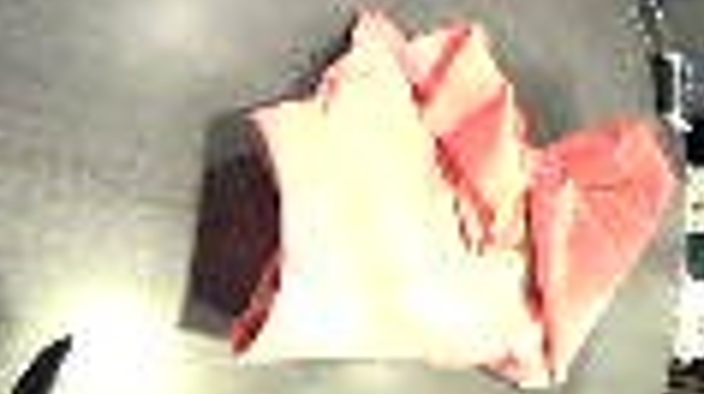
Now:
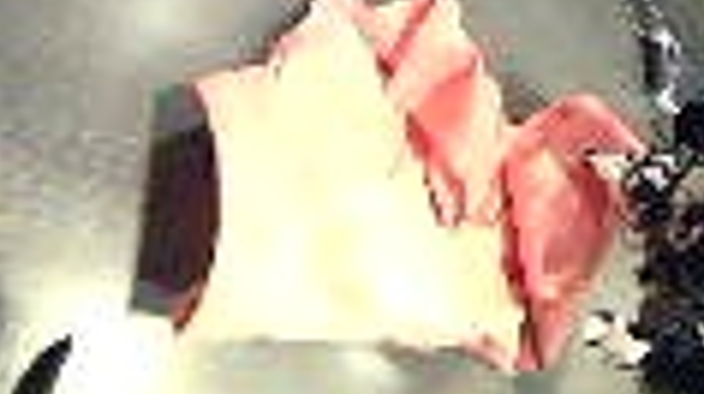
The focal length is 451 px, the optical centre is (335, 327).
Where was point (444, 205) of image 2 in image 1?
[472, 230]
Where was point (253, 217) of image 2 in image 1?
[307, 246]
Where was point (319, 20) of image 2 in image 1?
[361, 53]
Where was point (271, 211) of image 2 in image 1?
[319, 239]
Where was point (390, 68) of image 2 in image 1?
[426, 99]
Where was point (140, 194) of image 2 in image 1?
[186, 216]
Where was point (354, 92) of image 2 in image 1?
[394, 123]
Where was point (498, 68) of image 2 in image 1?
[523, 97]
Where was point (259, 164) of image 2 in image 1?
[308, 194]
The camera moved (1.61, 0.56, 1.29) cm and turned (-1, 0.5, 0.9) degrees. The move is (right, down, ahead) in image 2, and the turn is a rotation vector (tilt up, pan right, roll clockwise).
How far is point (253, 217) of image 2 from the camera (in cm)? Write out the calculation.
Same point in image 1: (307, 246)
Lens distortion: small
With the camera's turn undone = (307, 246) rotated by (1, -0.5, -0.9) degrees = (302, 238)
Disparity in x = 302 − 253 = 49 px
Pixels from centre = 302 − 335 = -33 px
Depth = (focal length × move right − pixels from centre × move ahead) ÷ disparity = (451 × 1.61 − (-33) × 1.29) ÷ 49 = (726.11 − (-42.57)) ÷ 49 = 768.68 ÷ 49 = 15.7 cm
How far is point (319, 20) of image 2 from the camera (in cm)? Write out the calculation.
Same point in image 1: (361, 53)
Lens distortion: too large to triangulate
Estimated depth ≈ 20.9 cm
